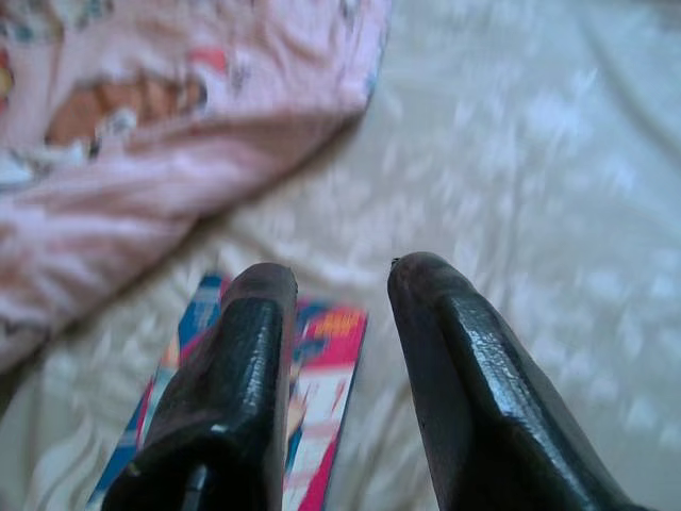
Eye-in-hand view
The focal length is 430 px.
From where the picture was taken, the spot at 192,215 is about 0.393 m away.
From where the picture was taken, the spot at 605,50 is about 0.613 m away.
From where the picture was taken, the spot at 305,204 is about 0.439 m away.
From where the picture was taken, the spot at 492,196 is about 0.450 m away.
